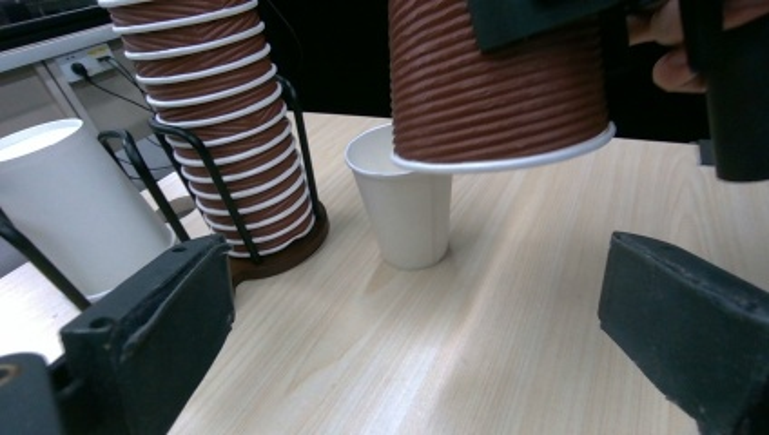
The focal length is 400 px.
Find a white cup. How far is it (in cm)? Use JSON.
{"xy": [407, 196], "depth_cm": 24.6}
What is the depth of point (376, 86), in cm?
121.0
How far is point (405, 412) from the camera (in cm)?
21.2
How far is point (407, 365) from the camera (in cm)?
23.4
